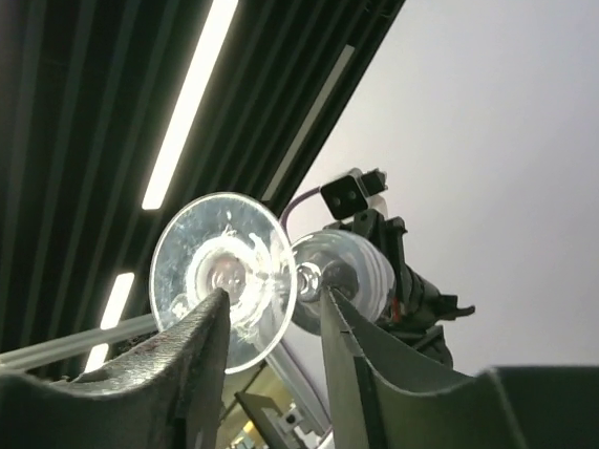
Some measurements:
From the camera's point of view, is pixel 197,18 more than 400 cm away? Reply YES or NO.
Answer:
NO
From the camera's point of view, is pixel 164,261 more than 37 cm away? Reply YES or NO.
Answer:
NO
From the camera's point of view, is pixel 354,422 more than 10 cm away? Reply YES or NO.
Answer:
NO
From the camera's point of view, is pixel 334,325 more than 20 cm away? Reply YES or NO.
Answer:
NO
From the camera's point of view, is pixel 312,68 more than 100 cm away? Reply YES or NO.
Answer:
YES
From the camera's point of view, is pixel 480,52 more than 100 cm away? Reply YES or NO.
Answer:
NO
